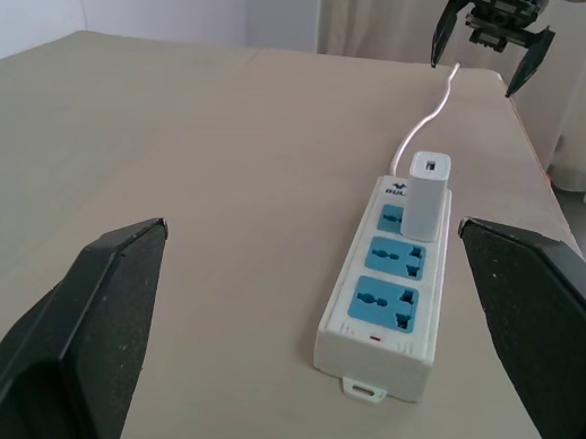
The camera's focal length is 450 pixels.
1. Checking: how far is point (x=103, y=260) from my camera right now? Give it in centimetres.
I'd say 7.3 cm.
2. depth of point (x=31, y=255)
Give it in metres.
About 0.326 m from the camera.
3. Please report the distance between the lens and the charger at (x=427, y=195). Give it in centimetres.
Around 27.6 cm.
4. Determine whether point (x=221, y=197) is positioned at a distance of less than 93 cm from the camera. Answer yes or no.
Yes
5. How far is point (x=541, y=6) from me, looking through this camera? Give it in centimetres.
Roughly 40.7 cm from the viewpoint.
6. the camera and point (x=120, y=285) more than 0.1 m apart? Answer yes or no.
No
